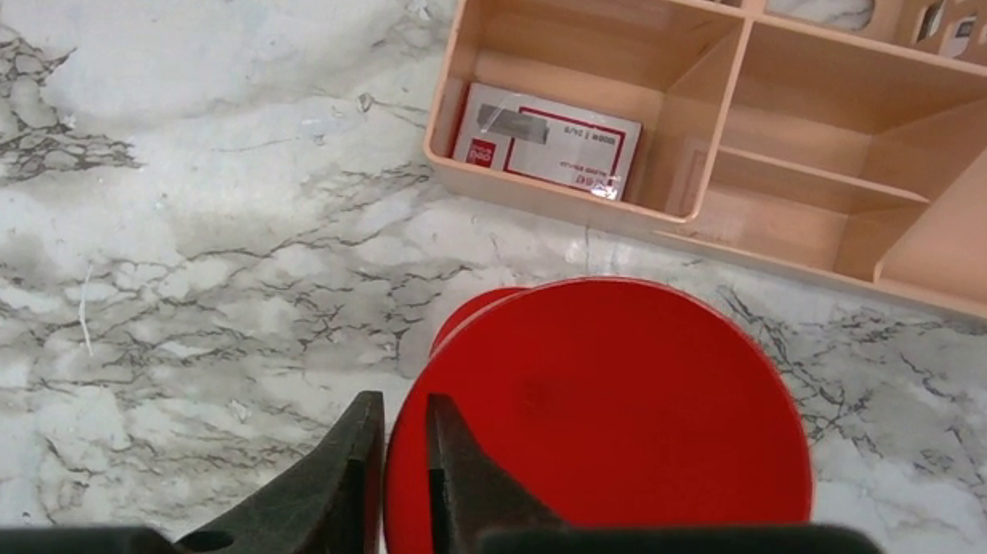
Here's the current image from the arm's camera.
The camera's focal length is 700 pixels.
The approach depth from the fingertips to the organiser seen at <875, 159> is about fourteen centimetres.
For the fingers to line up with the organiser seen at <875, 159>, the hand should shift eighteen centimetres to the right.
